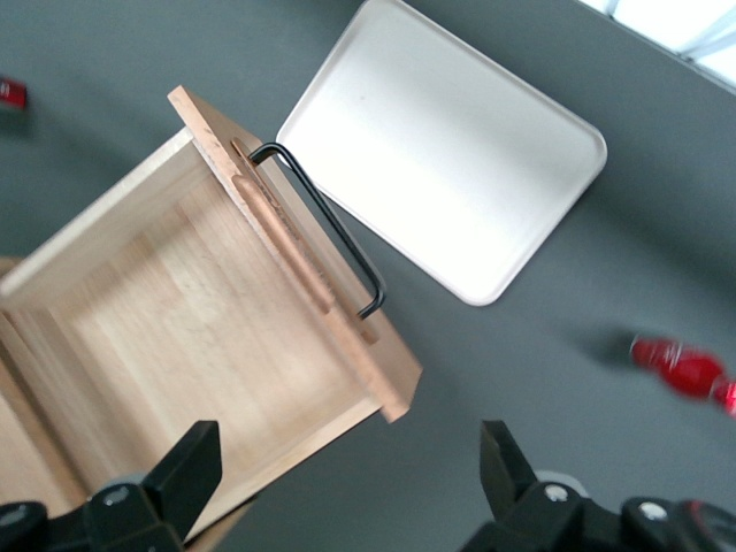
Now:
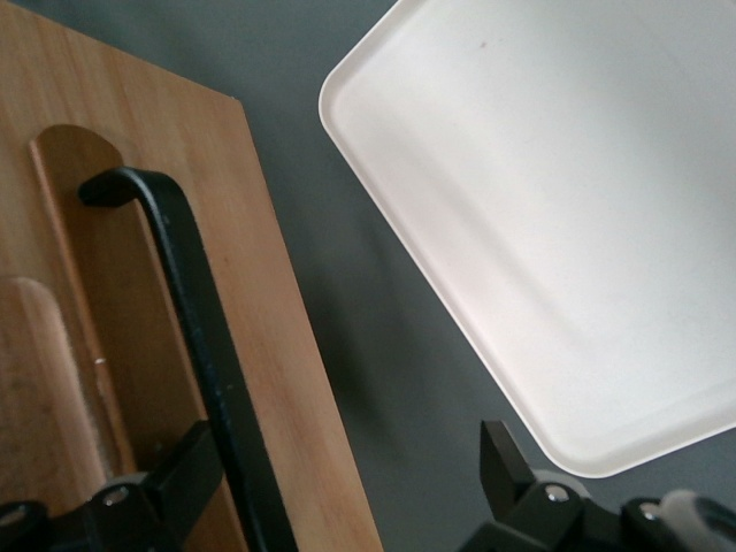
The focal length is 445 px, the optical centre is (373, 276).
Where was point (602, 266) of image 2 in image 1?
[457, 190]
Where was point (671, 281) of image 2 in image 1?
[490, 186]
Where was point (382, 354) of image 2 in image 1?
hidden
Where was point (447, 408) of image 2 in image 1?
[404, 300]
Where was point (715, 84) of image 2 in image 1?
[475, 91]
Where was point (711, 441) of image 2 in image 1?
[536, 258]
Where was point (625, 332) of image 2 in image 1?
[479, 219]
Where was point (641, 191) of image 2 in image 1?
[461, 148]
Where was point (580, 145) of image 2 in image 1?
[426, 134]
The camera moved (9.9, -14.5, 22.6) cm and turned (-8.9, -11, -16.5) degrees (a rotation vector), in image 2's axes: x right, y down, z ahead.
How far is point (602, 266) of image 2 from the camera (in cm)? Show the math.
Same point in image 1: (457, 190)
Lens distortion: small
With the camera's turn undone = (457, 190) rotated by (8.9, 11, 16.5) degrees = (589, 152)
Shift in y = 152 - 266 = -114 px
Pixels from centre = 152 - 276 = -124 px
Depth = (focal length · move down - pixels from centre · move ahead) / shift = (445 · (-14.5) - (-124) · 22.6) / (-114) = (-6452.5 - (-2802.4)) / (-114) = -3650.1 / (-114) = 32.0 cm
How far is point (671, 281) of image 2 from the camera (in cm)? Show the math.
Same point in image 1: (490, 186)
Lens distortion: small
With the camera's turn undone = (490, 186) rotated by (8.9, 11, 16.5) degrees = (628, 157)
Shift in y = 157 - 281 = -124 px
Pixels from centre = 157 - 276 = -119 px
Depth = (focal length · move down - pixels from centre · move ahead) / shift = (445 · (-14.5) - (-119) · 22.6) / (-124) = (-6452.5 - (-2689.4)) / (-124) = -3763.1 / (-124) = 30.3 cm
